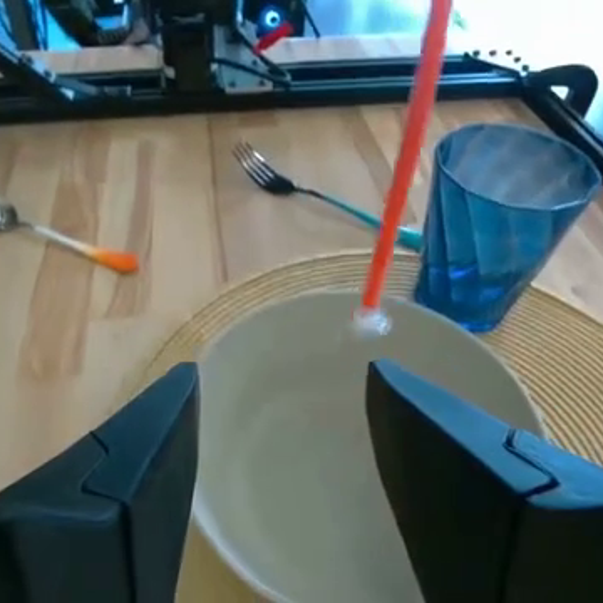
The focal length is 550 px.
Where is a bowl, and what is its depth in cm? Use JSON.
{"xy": [280, 377], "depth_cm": 31.8}
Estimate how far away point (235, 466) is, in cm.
29.6
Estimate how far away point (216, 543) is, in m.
0.214
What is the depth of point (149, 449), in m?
0.069
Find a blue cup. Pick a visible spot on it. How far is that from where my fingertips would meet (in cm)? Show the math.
Where the fingertips would meet: pixel (295, 392), depth ≈ 10.9 cm
Blue cup: pixel (498, 218), depth ≈ 29.2 cm
Forward = object depth - fingertip depth = 29.2 - 10.9 = 18.3 cm
Right of the fingertips ≈ 12.7 cm
Down from the fingertips ≈ -6.2 cm
Total distance = √(forward² + right² + down²) = √(18.3² + 12.7² + (-6.2)²) = 23.1 cm
